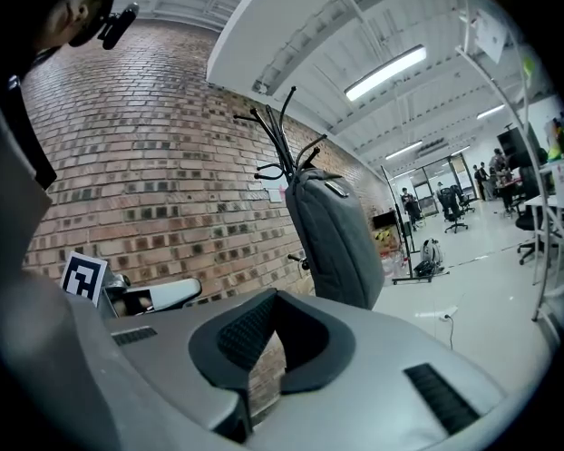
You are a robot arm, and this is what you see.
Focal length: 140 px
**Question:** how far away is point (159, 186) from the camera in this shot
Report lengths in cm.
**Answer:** 47.6

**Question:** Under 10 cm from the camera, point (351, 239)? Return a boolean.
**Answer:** False

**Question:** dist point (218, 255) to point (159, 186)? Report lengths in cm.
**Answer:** 41.8

